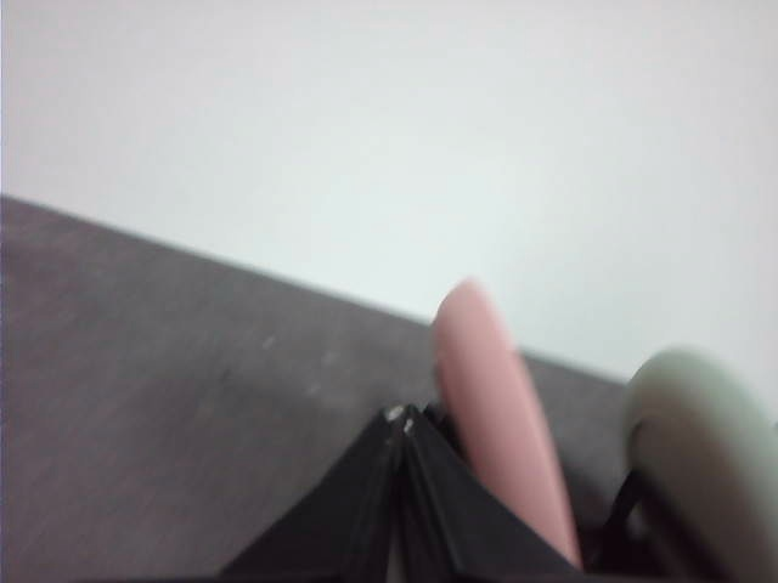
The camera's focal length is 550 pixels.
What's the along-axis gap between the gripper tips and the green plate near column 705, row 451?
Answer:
Looks like 15.8 cm.
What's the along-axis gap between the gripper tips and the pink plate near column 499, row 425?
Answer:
Looks like 7.4 cm.
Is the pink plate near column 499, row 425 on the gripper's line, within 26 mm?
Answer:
No.
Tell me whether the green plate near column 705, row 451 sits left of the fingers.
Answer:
No.
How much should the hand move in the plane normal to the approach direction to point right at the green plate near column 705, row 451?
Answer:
Shift 17.3 cm right and 12.4 cm down.
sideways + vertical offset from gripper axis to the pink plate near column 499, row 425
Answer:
Move 3.7 cm right and 5.1 cm down.
